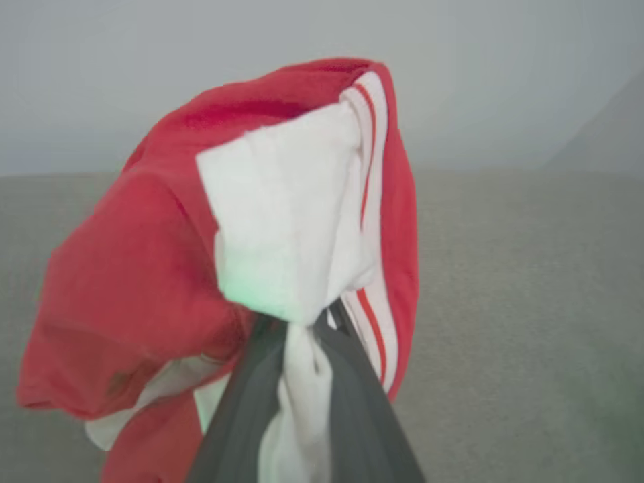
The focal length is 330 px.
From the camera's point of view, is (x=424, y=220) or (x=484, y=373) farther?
(x=424, y=220)

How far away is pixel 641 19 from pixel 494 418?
597mm

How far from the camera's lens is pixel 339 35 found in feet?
1.272

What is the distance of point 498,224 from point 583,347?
0.528 feet

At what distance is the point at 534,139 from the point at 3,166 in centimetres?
85.6

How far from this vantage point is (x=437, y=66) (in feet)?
1.474

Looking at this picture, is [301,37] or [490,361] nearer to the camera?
[490,361]

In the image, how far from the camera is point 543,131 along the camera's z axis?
0.608 meters

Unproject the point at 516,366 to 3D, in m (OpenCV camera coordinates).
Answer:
(0.171, 0.110, 0.285)

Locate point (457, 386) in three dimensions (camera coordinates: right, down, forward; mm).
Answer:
(108, 116, 259)

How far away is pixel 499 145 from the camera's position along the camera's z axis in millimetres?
612

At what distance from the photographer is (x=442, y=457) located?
226 mm

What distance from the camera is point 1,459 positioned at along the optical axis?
0.166m

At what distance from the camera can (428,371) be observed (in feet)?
0.856

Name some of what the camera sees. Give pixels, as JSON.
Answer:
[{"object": "garment", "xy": [147, 268]}]

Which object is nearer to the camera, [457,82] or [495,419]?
[495,419]

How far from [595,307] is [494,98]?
335 millimetres

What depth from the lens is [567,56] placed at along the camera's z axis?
0.487 meters
